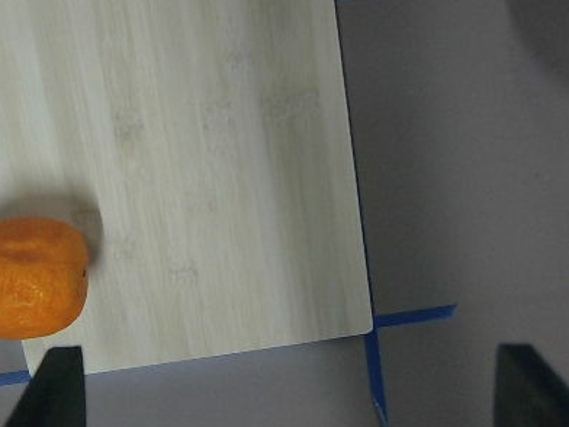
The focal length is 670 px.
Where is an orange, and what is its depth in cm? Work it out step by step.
Pixel: (22, 272)
Opposite edges: (24, 218), (24, 337)
Size in pixels = 337 - 218 = 119 px
Real size: about 7.0 cm
Depth = focal length * real size / size in pixels = 670 * 7.0 / 119 = 39.4 cm
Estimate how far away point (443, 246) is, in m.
0.470
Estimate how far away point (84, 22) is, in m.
0.419
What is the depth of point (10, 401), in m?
0.491
